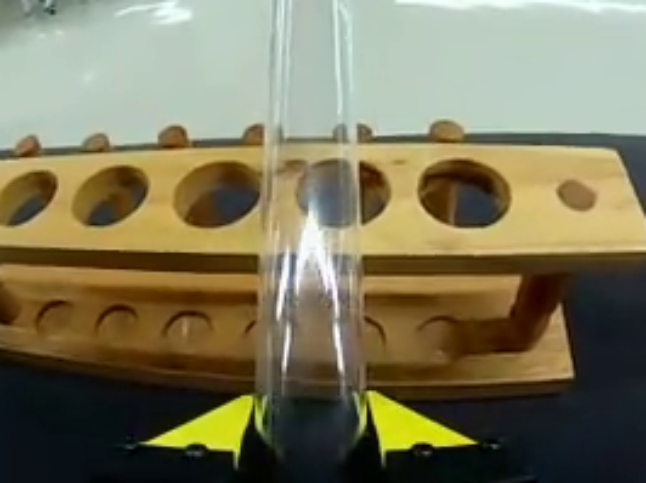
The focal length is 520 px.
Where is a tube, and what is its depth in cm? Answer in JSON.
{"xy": [312, 374], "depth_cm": 9.1}
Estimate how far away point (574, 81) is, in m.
1.696
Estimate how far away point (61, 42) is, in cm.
216.5
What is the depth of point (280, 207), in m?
0.100
